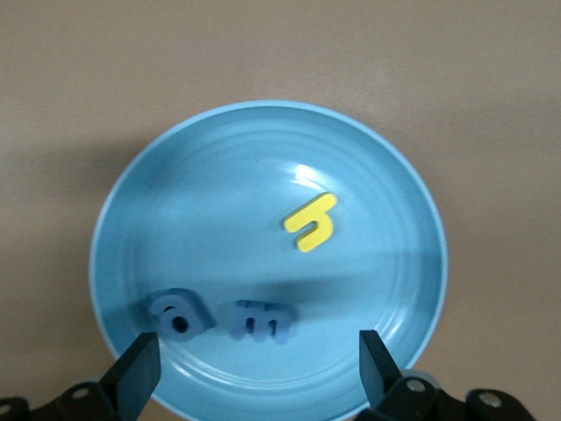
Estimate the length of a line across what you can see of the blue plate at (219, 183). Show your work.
Physical size ≈ 19.5 cm
Opposite edges: (89, 260), (446, 260)
Size in pixels = 446 - 89 = 357 px
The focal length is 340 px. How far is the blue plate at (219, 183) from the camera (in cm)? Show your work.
Distance from the camera = focal length * physical size / size in pixels = 340 * 19.5 / 357 = 18.6 cm
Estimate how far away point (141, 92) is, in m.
0.189
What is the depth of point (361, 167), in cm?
19.4
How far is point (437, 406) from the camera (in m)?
0.097
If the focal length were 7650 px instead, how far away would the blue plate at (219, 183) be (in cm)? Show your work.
Distance from the camera = focal length * physical size / size in pixels = 7650 * 19.5 / 357 = 417.9 cm
